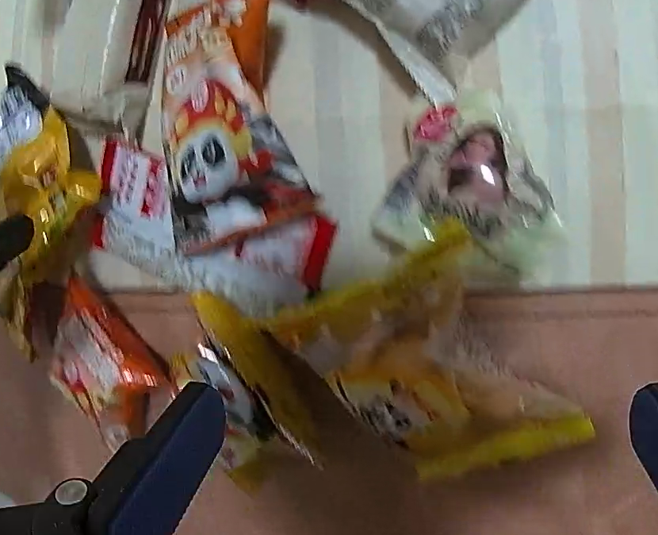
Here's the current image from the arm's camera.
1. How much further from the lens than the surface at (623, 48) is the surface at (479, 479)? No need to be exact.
7cm
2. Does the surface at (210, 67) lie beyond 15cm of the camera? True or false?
true
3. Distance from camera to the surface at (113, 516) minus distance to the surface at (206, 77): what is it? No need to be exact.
-13cm
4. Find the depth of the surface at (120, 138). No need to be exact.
23cm
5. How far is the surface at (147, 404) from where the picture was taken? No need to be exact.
27cm
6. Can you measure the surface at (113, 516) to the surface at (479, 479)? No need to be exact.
19cm
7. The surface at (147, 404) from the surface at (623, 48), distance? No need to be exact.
30cm
